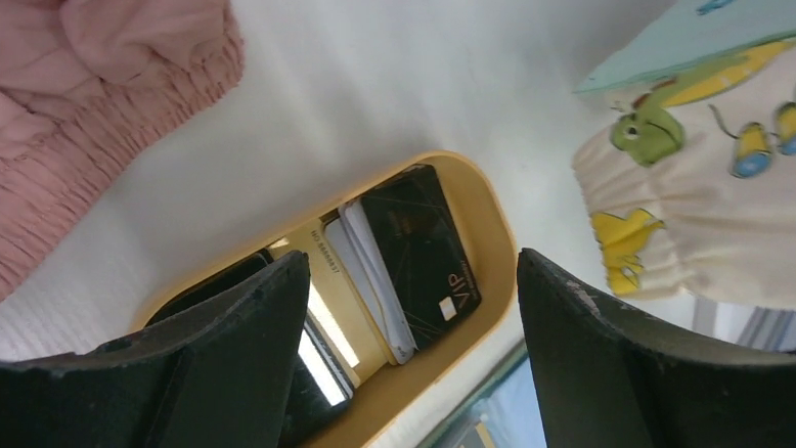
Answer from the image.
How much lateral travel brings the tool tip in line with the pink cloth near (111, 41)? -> Maybe 10.0 centimeters to the left.
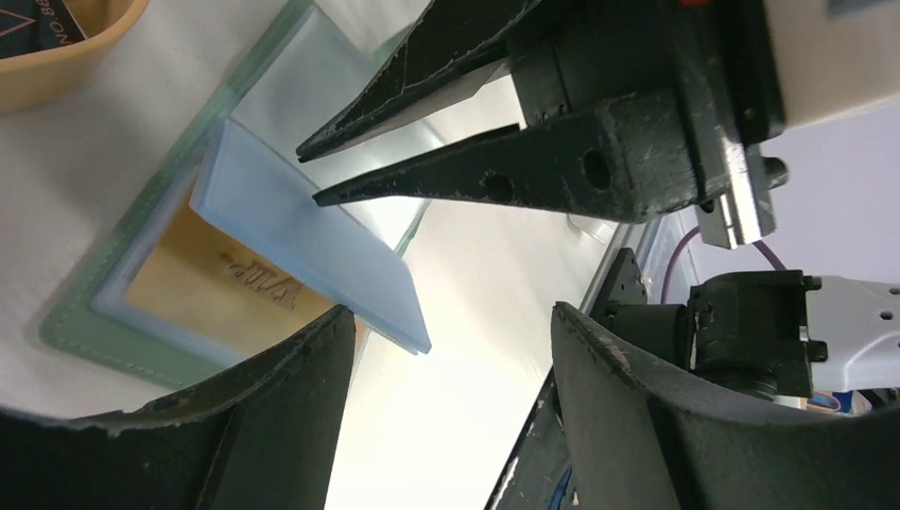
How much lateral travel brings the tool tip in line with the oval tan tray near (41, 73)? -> Maybe 9.3 centimeters to the left.
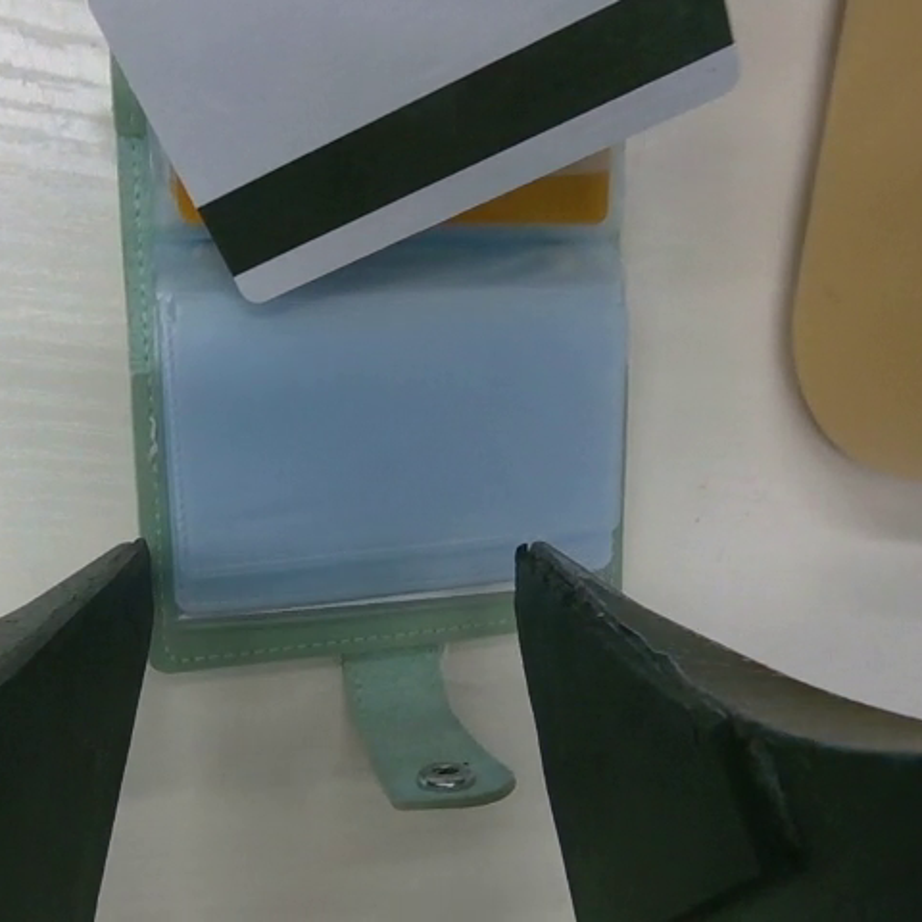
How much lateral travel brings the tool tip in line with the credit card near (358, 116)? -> Maybe 0.4 centimeters to the right.
